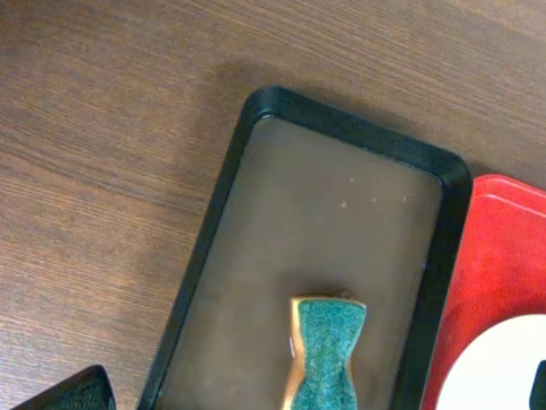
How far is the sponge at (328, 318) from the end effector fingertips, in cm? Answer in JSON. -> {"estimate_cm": 21.5}
